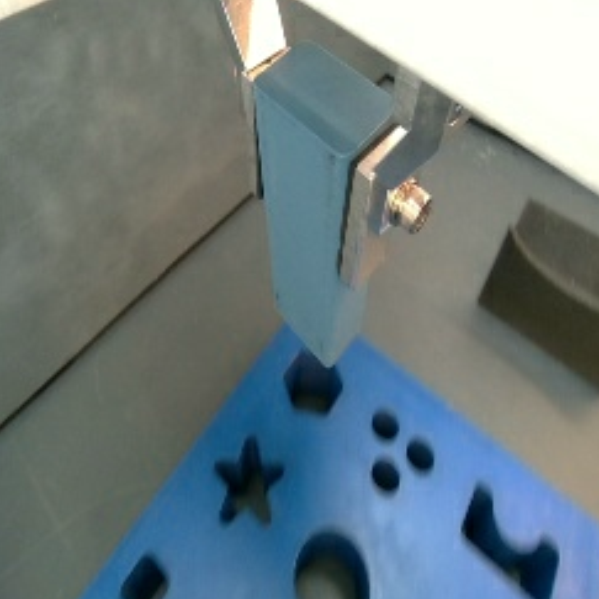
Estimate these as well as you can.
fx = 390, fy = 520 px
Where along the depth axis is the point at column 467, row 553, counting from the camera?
In this image, the depth of the point at column 467, row 553 is roughly 22.7 cm.
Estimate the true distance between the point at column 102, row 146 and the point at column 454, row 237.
The Euclidean distance from the point at column 102, row 146 to the point at column 454, row 237 measures 36.8 cm.
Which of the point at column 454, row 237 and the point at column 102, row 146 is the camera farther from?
Comparing how far the point at column 454, row 237 and the point at column 102, row 146 are from the camera, the farther is the point at column 454, row 237.
